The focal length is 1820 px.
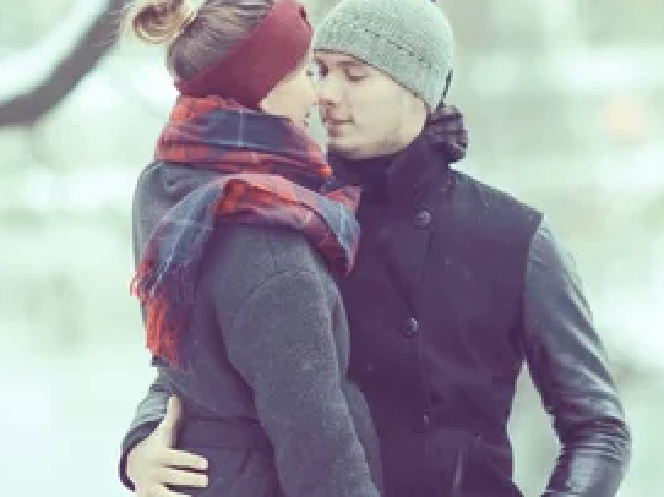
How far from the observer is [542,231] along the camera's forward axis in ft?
8.89

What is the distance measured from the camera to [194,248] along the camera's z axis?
7.93 ft

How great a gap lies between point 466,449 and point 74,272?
39846mm

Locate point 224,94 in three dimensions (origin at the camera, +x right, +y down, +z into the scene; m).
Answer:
(-0.15, -0.21, 2.54)

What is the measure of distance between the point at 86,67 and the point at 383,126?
255cm

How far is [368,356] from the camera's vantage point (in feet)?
8.72

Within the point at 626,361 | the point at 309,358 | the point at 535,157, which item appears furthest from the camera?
the point at 535,157

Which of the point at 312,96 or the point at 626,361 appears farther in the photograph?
the point at 626,361

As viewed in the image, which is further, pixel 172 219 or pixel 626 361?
pixel 626 361

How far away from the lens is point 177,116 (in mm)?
2543

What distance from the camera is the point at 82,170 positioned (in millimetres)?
28328

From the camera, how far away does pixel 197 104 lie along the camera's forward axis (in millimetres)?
2531

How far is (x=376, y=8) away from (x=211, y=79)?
0.28 meters

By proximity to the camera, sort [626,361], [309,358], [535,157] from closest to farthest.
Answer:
[309,358] < [626,361] < [535,157]

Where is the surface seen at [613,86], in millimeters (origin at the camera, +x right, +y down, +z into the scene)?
(6909, -3975, 44399)

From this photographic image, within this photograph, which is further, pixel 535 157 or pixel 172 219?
pixel 535 157

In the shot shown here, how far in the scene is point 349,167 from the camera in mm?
2748

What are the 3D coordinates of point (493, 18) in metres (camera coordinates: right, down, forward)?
(2.87, -4.09, 32.27)

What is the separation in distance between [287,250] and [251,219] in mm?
65

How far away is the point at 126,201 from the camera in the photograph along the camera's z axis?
2690 cm

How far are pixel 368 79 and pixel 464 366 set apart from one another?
1.45ft

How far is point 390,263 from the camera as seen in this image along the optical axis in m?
2.69

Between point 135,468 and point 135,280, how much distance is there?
28cm
